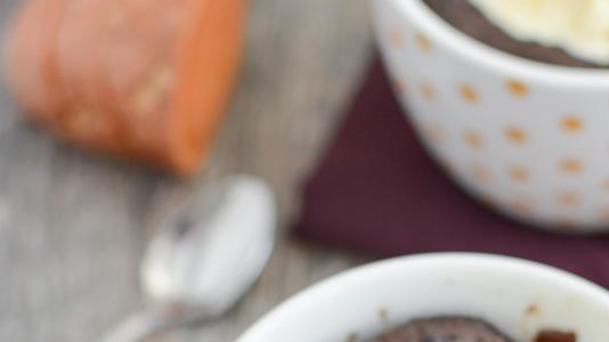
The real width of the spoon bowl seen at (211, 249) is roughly 2.7 centimeters.
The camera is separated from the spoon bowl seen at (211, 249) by 47.0 centimeters.
